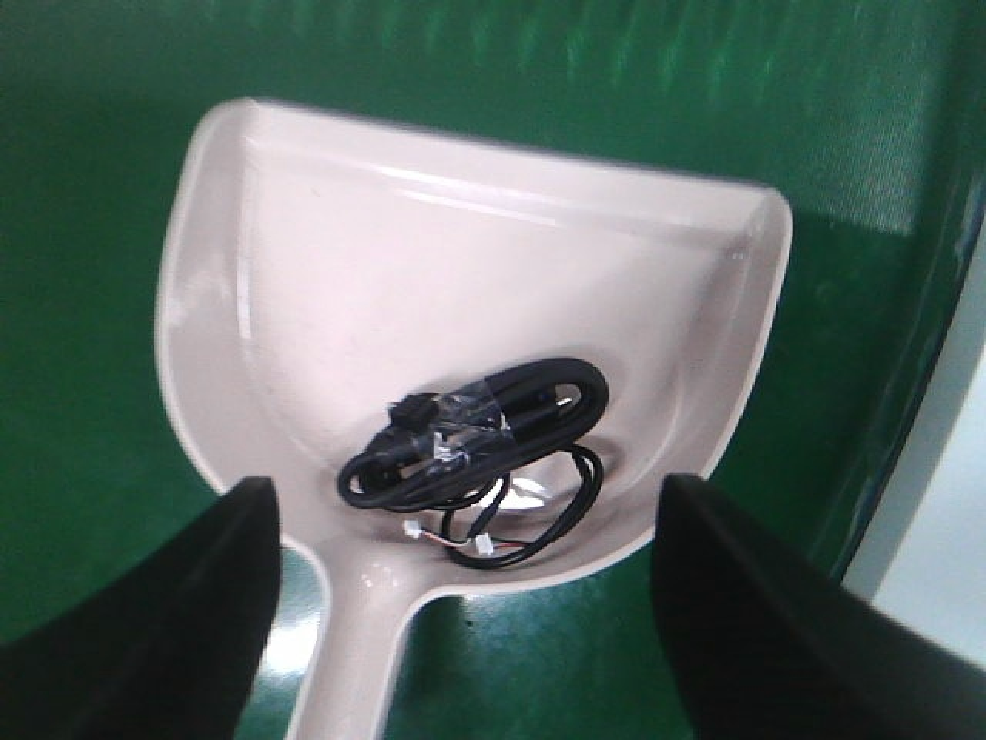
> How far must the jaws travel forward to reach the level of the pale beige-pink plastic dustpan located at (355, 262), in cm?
The forward distance from the fingertips along the tool axis to the pale beige-pink plastic dustpan located at (355, 262) is 22.1 cm.
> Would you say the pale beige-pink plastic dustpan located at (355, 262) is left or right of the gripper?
Relative to the end effector, the pale beige-pink plastic dustpan located at (355, 262) falls on the left.
